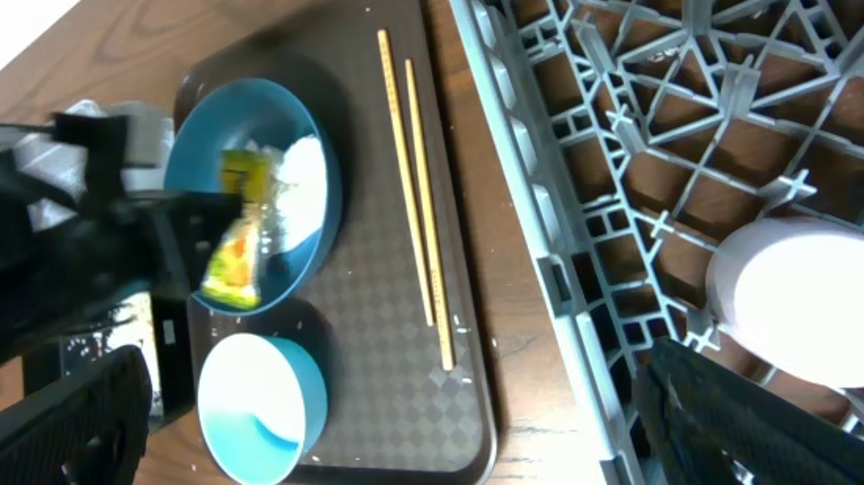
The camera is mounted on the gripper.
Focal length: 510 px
- gripper move toward the tray located at [410, 429]: Right 17 millimeters; down 245 millimeters; forward 205 millimeters.
